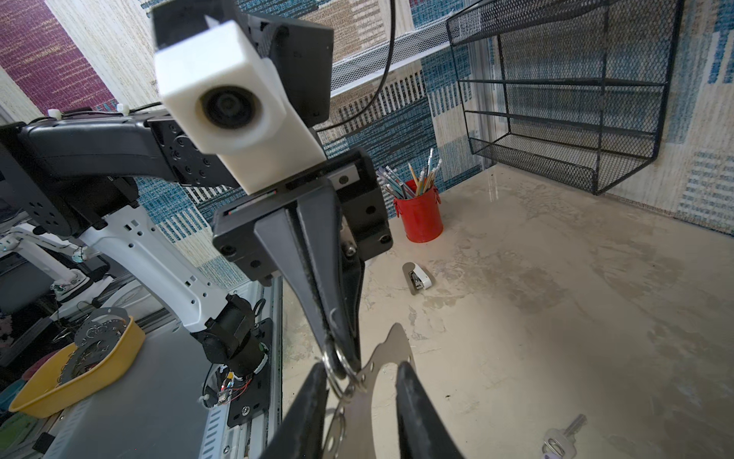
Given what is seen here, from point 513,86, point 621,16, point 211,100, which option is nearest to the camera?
point 211,100

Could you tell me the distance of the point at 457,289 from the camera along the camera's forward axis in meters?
0.475

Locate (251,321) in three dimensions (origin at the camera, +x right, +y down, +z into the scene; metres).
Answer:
(-0.206, 0.162, 0.475)

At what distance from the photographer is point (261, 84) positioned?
94 mm

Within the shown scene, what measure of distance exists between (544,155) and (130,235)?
2.669 ft

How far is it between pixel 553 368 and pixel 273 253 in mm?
381

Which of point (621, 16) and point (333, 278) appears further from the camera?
point (621, 16)

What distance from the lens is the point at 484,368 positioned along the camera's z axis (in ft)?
1.167

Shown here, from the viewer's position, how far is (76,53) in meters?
0.492

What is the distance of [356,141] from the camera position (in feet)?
2.320

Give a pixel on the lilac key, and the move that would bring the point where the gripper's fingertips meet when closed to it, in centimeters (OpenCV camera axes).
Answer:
(558,438), offset (21.1, 16.2, 18.3)

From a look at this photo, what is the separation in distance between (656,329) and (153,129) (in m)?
0.611

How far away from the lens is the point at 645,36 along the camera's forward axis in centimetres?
39.0

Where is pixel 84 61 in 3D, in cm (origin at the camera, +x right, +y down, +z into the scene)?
(-54.2, -30.1, 50.0)

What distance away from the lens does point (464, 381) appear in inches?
13.89

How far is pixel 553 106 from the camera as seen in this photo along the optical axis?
56.4 centimetres

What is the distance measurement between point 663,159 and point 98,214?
854 mm

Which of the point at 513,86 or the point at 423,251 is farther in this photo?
the point at 513,86
